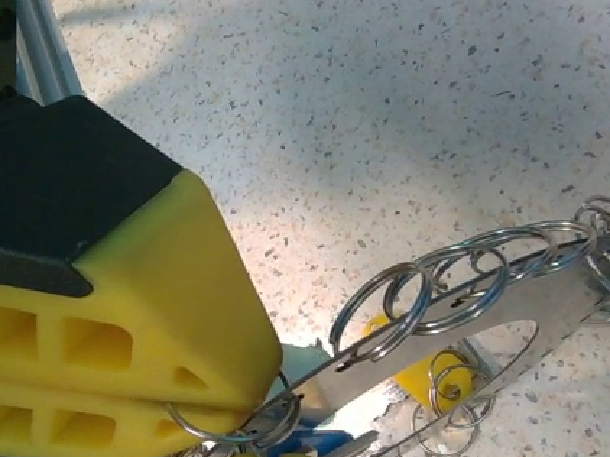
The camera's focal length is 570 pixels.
point (138, 424) or point (537, 424) in front = Point (138, 424)
nearest to cam (point (591, 438)|point (80, 258)) = Point (80, 258)
3D dist point (341, 13) to point (537, 424) = 0.203 m
point (341, 13) depth = 0.284 m
depth reading for point (139, 313) = 0.077 m
